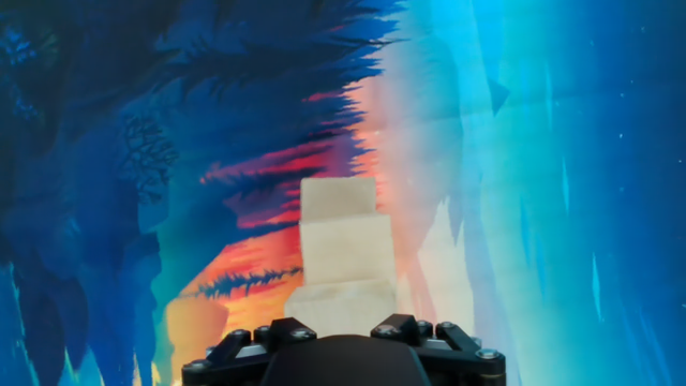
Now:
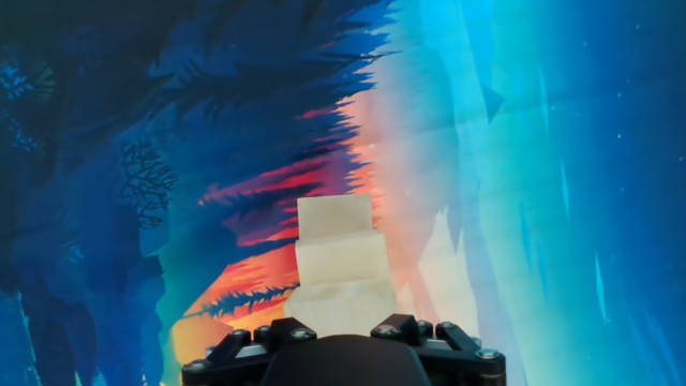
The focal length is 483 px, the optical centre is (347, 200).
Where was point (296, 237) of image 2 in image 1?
[297, 220]
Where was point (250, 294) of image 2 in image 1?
[247, 276]
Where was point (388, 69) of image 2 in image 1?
[396, 56]
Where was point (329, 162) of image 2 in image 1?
[333, 146]
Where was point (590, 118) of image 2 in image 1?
[593, 117]
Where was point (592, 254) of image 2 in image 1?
[589, 252]
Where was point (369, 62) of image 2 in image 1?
[377, 48]
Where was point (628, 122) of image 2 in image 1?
[630, 123]
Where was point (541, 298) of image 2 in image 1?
[538, 293]
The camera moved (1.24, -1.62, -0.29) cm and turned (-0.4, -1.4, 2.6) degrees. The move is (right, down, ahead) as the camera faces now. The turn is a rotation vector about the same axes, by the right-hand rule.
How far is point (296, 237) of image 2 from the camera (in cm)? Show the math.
Match in image 1: (297, 220)
Lens distortion: small
Corrected for the turn = (297, 220) rotated by (0.4, 1.4, -2.6) degrees = (310, 219)
Disparity in y = 219 − 237 = -18 px
Pixels from centre = 219 − 200 = 19 px
Depth = (focal length × move down − pixels from centre × move ahead) ÷ disparity = (483 × (-1.62) − 19 × (-0.29)) ÷ (-18) = (-782.46 − (-5.51)) ÷ (-18) = -776.95 ÷ (-18) = 43.2 cm
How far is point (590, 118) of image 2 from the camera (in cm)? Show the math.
Match in image 1: (593, 117)
Lens distortion: small
Corrected for the turn = (593, 117) rotated by (0.4, 1.4, -2.6) degrees = (604, 101)
Disparity in y = 101 − 118 = -17 px
Pixels from centre = 101 − 200 = -99 px
Depth = (focal length × move down − pixels from centre × move ahead) ÷ disparity = (483 × (-1.62) − (-99) × (-0.29)) ÷ (-17) = (-782.46 − 28.71) ÷ (-17) = -811.17 ÷ (-17) = 47.7 cm
